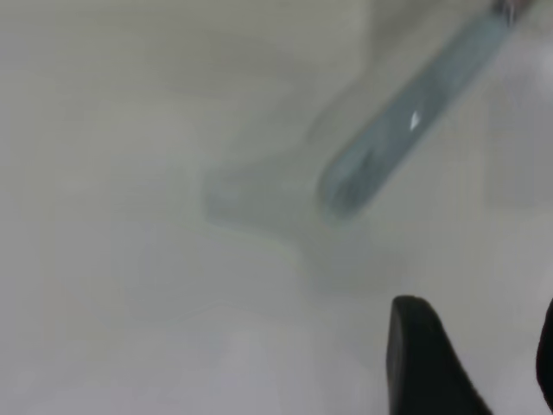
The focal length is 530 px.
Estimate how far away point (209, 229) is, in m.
0.202
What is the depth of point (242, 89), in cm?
17.7
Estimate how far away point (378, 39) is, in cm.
16.4
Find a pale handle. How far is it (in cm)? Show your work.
Pixel: (406, 121)
Edge pixels: (397, 93), (430, 125)
Size in pixels = √((430 − 397)² + (125 − 93)²) = 46 px
Actual size ≈ 1.5 cm
Distance = focal length × actual size ÷ size in pixels = 530 × 1.5 ÷ 46 = 17.3 cm
